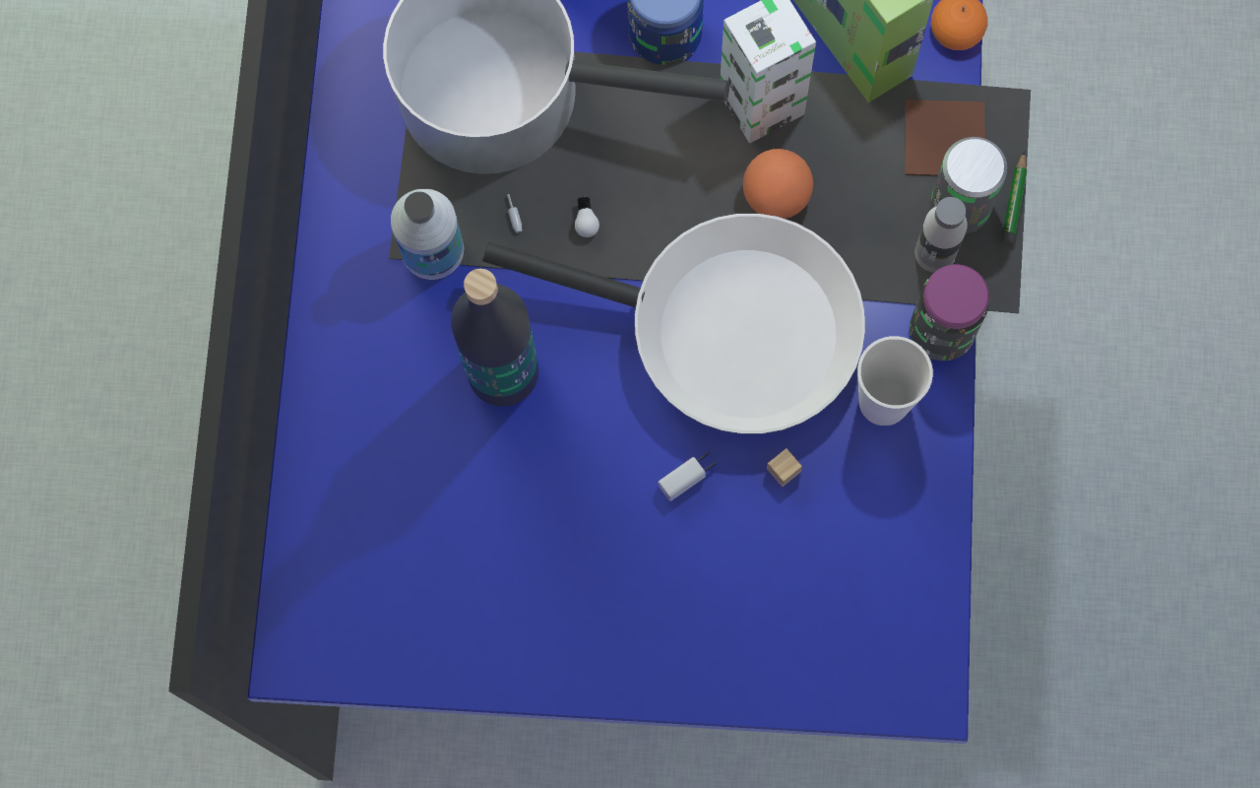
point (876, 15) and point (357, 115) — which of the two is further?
point (357, 115)

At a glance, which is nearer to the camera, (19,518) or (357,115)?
(357,115)

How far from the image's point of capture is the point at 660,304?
2.32m

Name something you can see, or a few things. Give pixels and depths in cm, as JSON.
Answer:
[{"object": "bottle", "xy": [941, 234], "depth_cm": 223.9}, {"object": "block", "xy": [784, 467], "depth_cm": 226.3}]

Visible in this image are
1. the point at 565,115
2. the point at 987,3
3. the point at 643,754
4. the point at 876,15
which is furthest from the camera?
the point at 987,3

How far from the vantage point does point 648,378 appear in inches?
91.19

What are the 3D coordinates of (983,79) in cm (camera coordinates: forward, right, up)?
(331.5, 53.6, 47.6)

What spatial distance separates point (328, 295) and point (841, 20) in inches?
24.37

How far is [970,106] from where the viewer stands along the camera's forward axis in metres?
2.38

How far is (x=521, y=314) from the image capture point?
212.7 centimetres

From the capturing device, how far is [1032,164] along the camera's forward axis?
327.8 cm

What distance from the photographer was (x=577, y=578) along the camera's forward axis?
2.26 metres

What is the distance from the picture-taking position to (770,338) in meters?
2.32

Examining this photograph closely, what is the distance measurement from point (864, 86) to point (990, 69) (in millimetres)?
1006

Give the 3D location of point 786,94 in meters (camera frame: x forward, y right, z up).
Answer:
(2.298, 0.164, 0.315)

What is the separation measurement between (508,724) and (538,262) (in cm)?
99.7

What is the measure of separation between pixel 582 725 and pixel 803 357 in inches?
37.15

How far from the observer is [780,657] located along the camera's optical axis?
88.08 inches
